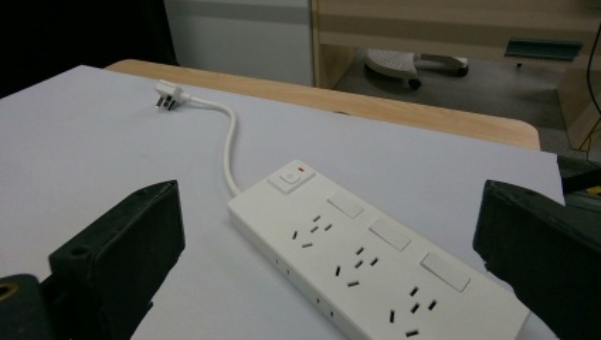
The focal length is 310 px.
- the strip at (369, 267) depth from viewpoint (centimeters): 21.2
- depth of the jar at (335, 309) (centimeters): Jar not found.
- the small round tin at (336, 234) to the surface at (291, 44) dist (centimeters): Not in this picture.
